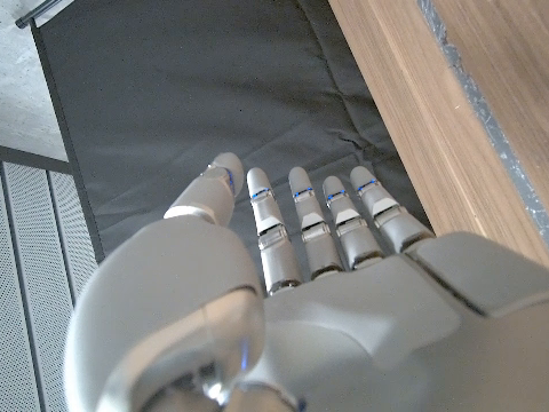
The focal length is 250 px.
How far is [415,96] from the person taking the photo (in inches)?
13.08

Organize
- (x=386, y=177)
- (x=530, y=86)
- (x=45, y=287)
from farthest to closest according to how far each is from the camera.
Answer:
(x=45, y=287) → (x=386, y=177) → (x=530, y=86)

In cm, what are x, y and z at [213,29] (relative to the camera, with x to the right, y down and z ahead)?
(-15.4, -41.2, 66.5)

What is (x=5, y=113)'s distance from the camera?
3.768 feet

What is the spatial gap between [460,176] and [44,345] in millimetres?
1568

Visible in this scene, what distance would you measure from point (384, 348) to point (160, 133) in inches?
29.25

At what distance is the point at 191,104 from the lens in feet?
2.179

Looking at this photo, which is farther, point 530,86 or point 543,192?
point 543,192

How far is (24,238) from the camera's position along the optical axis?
1215 mm

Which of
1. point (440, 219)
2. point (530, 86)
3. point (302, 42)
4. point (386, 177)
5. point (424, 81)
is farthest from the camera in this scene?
point (302, 42)

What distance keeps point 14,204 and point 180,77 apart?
1.156 meters

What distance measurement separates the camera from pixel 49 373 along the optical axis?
1090mm

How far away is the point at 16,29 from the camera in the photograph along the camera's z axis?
35.39 inches

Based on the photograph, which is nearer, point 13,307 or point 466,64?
point 466,64

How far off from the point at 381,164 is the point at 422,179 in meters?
0.108

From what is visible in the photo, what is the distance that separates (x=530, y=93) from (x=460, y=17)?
82 millimetres

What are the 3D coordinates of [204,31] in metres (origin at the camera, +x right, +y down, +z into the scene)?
(-0.179, -0.411, 0.672)

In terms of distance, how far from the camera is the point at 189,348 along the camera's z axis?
4.4 cm

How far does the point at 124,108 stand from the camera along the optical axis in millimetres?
736

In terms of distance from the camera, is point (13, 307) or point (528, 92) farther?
point (13, 307)

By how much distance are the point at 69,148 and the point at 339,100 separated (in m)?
0.802

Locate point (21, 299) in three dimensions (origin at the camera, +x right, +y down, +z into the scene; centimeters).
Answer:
(-107.5, 36.6, 111.6)

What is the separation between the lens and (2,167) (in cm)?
125.8
